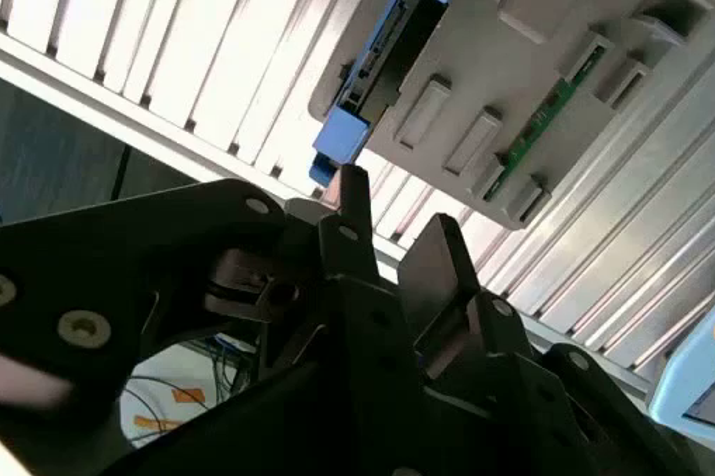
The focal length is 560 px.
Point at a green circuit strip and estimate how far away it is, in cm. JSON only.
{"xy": [555, 101], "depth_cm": 26.2}
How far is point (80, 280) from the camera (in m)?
0.075
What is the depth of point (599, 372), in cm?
12.1
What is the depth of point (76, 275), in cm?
7.6
